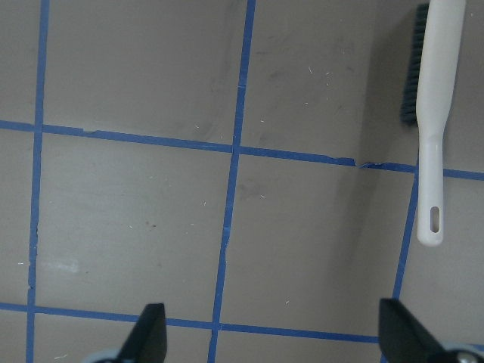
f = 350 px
How far is the long white plastic brush handle from where the picture was taken?
Approximately 368 mm
On which side, left or right, of the fingers is the long white plastic brush handle?
Right
In the camera on the hand, the long white plastic brush handle is how much up or down from the gripper center line?
Up by 214 mm
